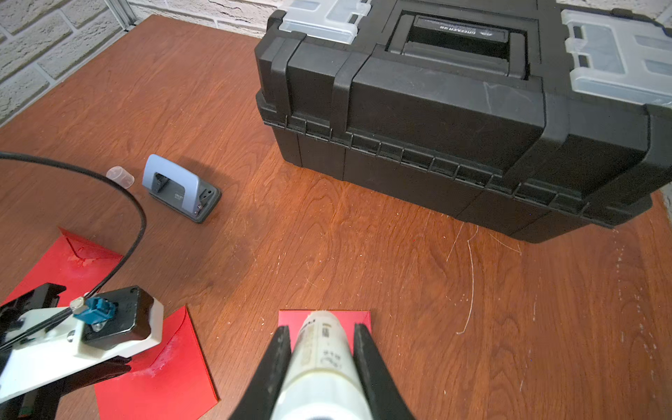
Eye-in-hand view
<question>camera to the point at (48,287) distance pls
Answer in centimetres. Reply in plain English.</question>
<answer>Relative to the camera, the point at (48,287) sits at a depth of 20.0 centimetres.</answer>
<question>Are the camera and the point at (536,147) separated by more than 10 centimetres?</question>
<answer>yep</answer>
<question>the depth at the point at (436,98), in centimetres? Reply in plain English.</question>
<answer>The range from the camera to the point at (436,98) is 20.6 centimetres.</answer>
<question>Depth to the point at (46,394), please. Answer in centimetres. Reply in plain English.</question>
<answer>Measured from the camera, the point at (46,394) is 17.1 centimetres away.</answer>
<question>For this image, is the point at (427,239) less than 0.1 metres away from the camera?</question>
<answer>nope</answer>
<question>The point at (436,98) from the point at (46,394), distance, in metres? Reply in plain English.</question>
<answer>The real-world distance between the point at (436,98) and the point at (46,394) is approximately 0.371 metres.</answer>
